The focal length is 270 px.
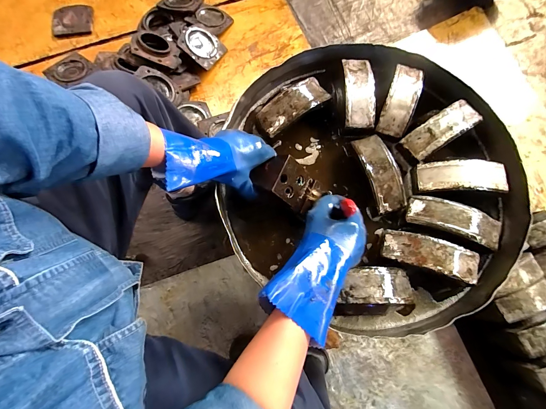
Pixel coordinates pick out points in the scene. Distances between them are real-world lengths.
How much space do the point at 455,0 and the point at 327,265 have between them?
4.789 ft

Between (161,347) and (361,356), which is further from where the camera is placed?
(361,356)

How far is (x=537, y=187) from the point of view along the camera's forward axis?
95.2cm

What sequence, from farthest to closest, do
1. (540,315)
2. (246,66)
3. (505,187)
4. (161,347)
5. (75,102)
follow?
(246,66) → (540,315) → (505,187) → (161,347) → (75,102)

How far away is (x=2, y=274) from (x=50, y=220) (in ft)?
0.353

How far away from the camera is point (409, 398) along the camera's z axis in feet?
2.419

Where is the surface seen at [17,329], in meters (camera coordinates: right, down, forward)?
(-0.171, 0.084, 0.179)

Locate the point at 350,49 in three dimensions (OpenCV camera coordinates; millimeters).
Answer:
(170, -341, 585)

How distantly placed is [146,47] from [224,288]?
2.848 feet

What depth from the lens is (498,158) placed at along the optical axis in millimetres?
543

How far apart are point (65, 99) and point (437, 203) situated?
575mm

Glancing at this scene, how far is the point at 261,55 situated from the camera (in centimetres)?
110.4

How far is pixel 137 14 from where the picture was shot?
3.957 ft

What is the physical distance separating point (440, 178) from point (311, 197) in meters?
0.249

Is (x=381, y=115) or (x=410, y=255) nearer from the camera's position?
(x=410, y=255)

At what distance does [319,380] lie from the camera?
0.486m

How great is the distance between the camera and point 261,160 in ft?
1.592

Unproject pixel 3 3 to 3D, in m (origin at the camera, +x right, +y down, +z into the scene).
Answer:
(-1.318, -0.984, 1.306)

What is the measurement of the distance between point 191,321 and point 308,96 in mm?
696

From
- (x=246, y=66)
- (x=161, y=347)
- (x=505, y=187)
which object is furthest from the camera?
(x=246, y=66)

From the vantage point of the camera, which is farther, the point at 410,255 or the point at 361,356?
the point at 361,356

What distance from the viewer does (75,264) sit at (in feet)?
0.851

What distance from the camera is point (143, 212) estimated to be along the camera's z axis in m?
0.893
